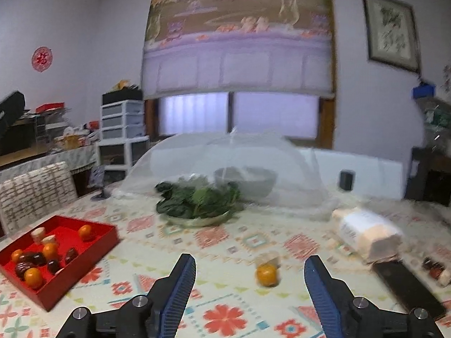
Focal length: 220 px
Prompt: Compared with the black phone, is the red tray at pixel (84, 258) on the right or the left in the picture?
Response: Left

Prompt: In the photo, is the small orange at pixel (267, 272) further right or further left than the red tray at pixel (84, 258)?
Response: Right

Prompt: In the robot's view, is the small orange at pixel (267, 272) narrower than 13 mm?
Response: No

